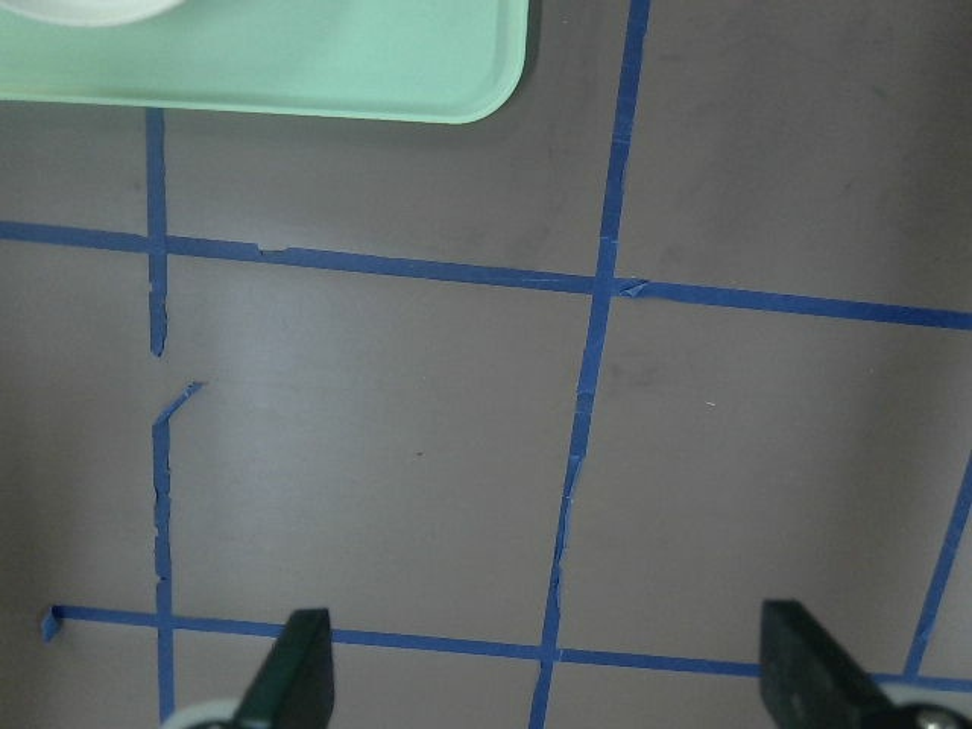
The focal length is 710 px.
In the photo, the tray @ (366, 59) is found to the left of the gripper.
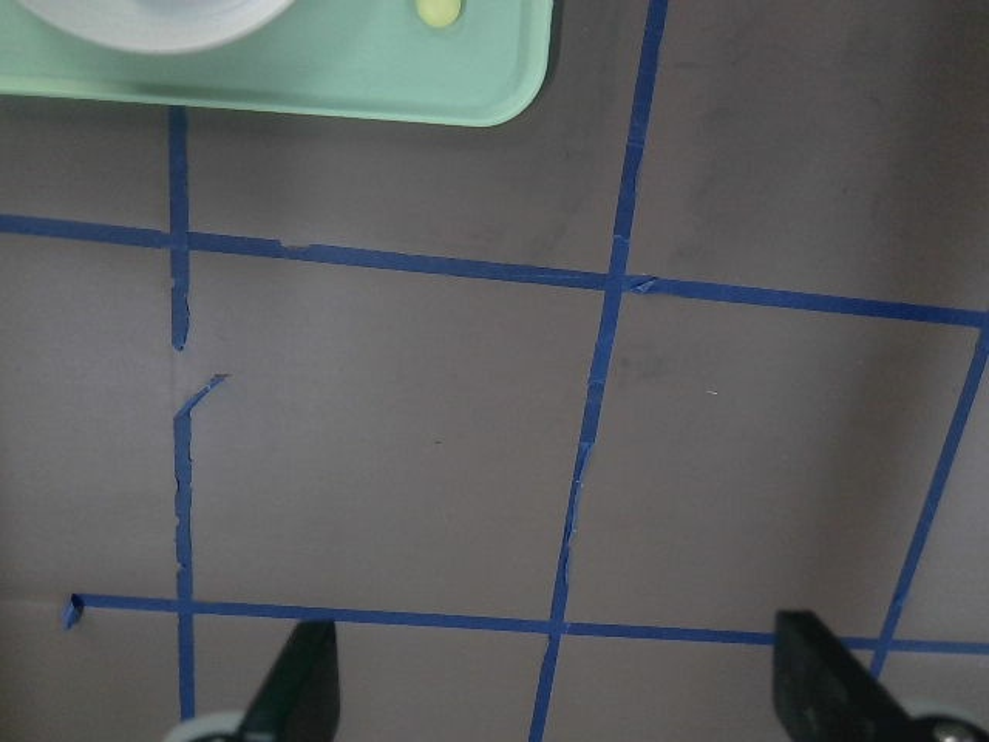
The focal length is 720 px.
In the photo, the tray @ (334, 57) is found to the left of the gripper.
